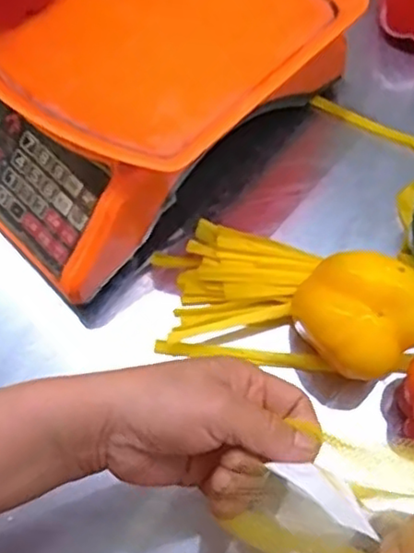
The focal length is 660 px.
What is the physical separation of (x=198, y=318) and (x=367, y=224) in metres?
0.16

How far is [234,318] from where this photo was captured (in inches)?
19.58

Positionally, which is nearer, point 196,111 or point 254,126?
point 196,111

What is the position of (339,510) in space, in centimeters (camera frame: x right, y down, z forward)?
(6.6, 11.7, 31.8)

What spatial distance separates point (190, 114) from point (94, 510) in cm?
34.1

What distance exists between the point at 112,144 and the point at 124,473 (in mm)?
202

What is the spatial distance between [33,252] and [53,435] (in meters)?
0.21

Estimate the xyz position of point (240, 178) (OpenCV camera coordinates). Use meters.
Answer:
(0.029, -0.083, 0.588)

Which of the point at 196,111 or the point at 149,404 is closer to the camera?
the point at 149,404

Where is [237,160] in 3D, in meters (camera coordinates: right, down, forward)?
(0.027, -0.098, 0.588)

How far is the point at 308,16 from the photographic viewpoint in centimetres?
46.6

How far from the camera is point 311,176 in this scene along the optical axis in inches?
22.05

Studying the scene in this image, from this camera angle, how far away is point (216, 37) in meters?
0.47

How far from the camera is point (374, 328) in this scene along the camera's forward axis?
408mm

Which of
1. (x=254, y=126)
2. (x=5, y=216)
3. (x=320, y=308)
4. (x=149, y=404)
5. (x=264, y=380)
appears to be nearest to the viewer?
(x=149, y=404)

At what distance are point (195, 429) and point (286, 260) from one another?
20.2 centimetres

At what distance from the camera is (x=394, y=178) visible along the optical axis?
55.0 centimetres

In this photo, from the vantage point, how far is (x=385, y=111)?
623 mm

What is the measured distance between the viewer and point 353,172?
556 millimetres

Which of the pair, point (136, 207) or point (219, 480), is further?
point (136, 207)

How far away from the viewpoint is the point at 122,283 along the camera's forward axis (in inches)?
21.12

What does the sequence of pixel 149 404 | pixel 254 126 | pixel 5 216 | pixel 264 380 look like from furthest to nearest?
pixel 254 126 > pixel 5 216 > pixel 264 380 > pixel 149 404

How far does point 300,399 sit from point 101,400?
4.52 inches
